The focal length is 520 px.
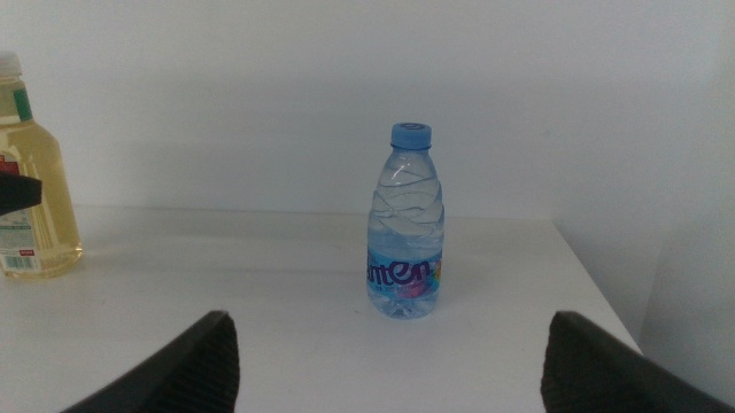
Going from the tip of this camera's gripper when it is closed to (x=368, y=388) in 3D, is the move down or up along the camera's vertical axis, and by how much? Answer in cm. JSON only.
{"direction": "down", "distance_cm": 10.2}

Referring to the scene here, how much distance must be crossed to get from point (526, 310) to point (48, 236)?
0.458 m

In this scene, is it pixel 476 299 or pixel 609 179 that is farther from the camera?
pixel 609 179

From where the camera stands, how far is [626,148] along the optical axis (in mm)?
634

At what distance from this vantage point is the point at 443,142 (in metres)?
0.641

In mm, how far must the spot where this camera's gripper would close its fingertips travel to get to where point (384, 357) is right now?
306

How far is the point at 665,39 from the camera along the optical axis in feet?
1.908

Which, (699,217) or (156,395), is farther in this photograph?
(699,217)

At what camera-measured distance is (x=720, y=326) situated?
563 mm

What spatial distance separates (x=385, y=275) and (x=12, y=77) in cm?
37.5

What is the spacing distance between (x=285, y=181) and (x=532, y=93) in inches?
12.63

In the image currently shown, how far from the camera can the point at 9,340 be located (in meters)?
0.418

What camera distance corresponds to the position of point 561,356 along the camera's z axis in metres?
0.109

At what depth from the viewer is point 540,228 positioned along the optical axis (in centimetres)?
65.6

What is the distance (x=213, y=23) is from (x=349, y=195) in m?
0.259

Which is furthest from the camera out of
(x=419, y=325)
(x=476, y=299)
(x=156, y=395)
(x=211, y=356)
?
(x=476, y=299)

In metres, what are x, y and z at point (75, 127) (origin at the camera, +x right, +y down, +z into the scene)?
(-0.364, -0.097, 0.651)

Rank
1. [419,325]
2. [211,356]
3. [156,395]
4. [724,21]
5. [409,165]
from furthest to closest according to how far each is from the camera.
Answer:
[724,21]
[419,325]
[409,165]
[211,356]
[156,395]

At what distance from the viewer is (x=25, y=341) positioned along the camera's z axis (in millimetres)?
417

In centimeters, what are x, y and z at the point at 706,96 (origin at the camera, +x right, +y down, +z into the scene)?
(38.8, -12.4, 59.7)

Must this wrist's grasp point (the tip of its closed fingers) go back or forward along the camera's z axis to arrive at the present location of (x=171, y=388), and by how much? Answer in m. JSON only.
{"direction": "back", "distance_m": 0.035}

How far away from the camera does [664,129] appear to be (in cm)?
62.2

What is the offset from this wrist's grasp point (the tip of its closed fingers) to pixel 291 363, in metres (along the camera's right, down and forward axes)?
(-0.066, 0.090, 0.283)

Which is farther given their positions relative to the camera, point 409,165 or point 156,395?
point 409,165

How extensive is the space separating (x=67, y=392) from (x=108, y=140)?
1.241 feet

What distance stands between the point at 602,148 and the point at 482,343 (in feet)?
1.093

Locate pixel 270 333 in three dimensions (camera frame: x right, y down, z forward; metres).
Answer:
(-0.082, 0.107, 0.436)
